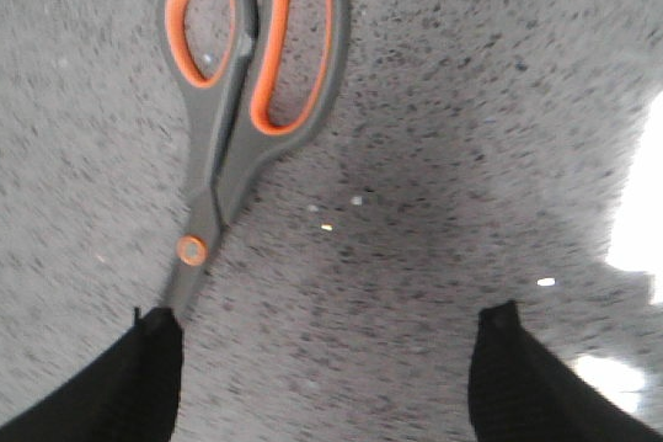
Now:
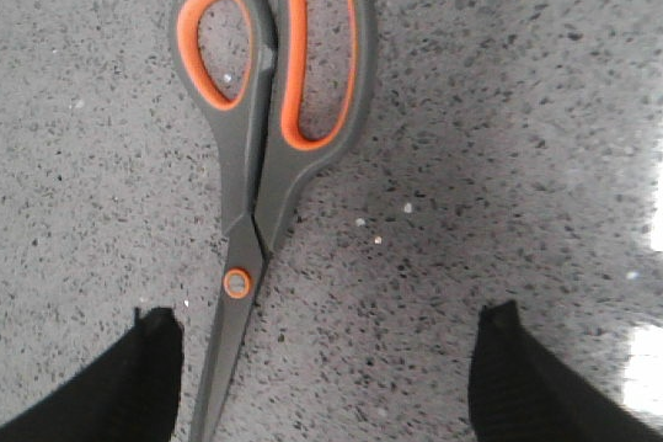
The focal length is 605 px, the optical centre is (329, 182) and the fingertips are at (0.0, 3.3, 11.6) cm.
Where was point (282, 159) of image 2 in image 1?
[247, 140]
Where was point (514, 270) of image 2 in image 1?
[444, 266]
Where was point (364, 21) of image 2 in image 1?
[339, 25]
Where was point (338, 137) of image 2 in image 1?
[301, 127]
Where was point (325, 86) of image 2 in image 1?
[296, 79]
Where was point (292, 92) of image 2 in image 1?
[264, 80]
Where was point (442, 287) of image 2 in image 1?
[379, 275]
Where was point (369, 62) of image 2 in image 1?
[338, 63]
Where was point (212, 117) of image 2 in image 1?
[187, 93]
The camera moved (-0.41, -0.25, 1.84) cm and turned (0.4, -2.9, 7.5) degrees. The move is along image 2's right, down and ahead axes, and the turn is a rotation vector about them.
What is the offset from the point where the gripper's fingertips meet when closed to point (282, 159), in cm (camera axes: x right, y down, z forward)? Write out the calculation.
Match in image 1: (247, 140)
Lens distortion: small
Corrected for the turn = (247, 140) rotated by (-0.4, 2.9, -7.5) degrees = (273, 153)
Shift in x = 273 - 282 = -9 px, too small to triangulate
Depth ~ 21.0 cm
Right of the camera = (x - centre x) * depth / focal length = (282 - 329) * 21.0 / 605 = -1.6 cm
Down from the camera = (y - centre y) * depth / focal length = (159 - 182) * 21.0 / 605 = -0.8 cm
Offset = (right, down, depth) - fingertips = (-1.6, -0.8, 21.0) - (0.0, 3.3, 11.6) = (-1.6, -4.1, 9.4) cm
Between the fingers? no
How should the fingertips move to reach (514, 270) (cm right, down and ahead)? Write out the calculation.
Match in image 1: (444, 266)
Lens distortion: small
Corrected for the turn = (444, 266) rotated by (-0.4, 2.9, -7.5) degrees = (487, 253)
Shift in x = 487 - 514 = -27 px
Pixels from centre = 487 - 329 = 158 px
Depth = (focal length * move right - pixels from centre * move ahead) / shift = (605 * (-0.41) - 158 * 1.84) / (-27) = (-248.05 - 290.72) / (-27) = -538.77 / (-27) = 20.0 cm
Right of the camera = (x - centre x) * depth / focal length = (514 - 329) * 20.0 / 605 = 6.1 cm
Down from the camera = (y - centre y) * depth / focal length = (270 - 182) * 20.0 / 605 = 2.9 cm
Offset = (right, down, depth) - fingertips = (6.1, 2.9, 20.0) - (0.0, 3.3, 11.6) = (6.1, -0.4, 8.4) cm
Between the fingers? no
